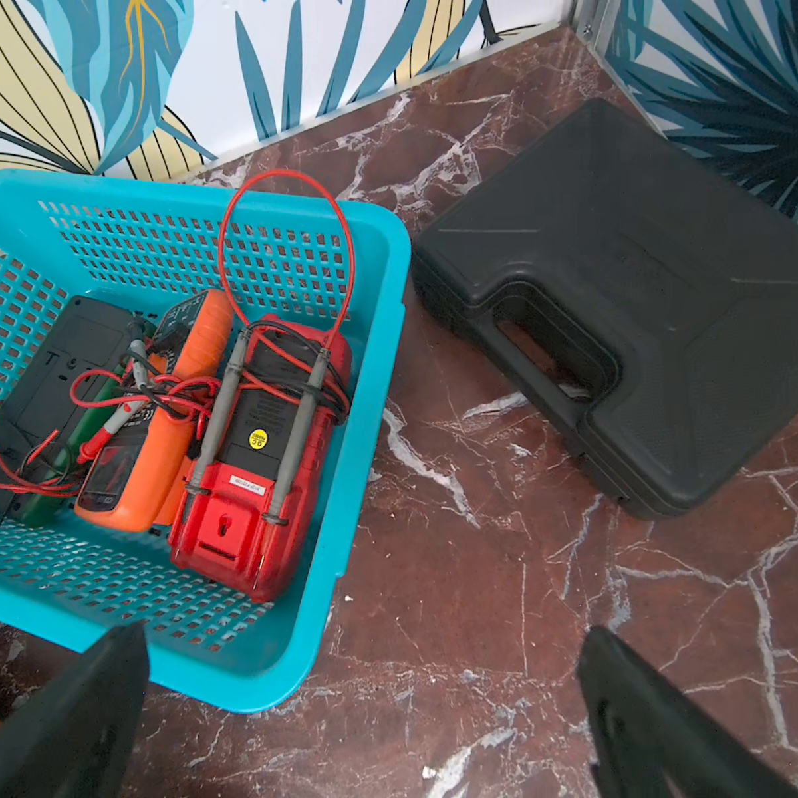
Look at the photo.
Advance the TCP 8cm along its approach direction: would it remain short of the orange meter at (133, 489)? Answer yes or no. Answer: yes
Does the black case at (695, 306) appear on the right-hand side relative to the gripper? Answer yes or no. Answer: yes
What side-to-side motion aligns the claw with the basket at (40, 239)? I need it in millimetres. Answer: Just about 270mm to the left.
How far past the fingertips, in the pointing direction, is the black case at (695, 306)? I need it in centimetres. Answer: Roughly 20.3cm ahead of the tips.
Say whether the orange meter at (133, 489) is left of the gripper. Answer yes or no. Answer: yes
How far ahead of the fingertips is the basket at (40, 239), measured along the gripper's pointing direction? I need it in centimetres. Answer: Roughly 32.9cm ahead of the tips.
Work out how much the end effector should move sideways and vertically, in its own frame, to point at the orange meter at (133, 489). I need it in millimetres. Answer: Move 138mm to the left and 85mm down.
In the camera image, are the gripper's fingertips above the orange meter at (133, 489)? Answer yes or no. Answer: No.
